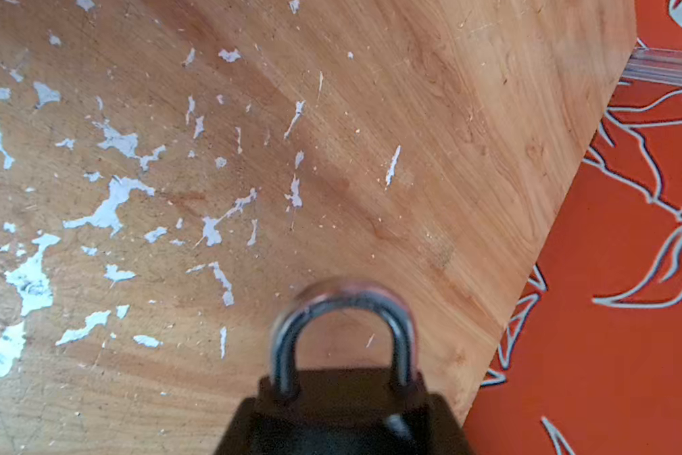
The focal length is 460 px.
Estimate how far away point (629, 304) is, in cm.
60.6
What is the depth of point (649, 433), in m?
0.538
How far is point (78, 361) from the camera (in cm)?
20.5
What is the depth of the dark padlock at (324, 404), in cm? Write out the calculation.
Real span ≈ 3.1 cm
Edge pixels: (255, 400), (419, 410)
Span in the image = √((419 − 255)² + (410 − 400)²) = 164 px
Distance = focal length × real span / span in the image = 460 × 3.1 / 164 = 8.7 cm
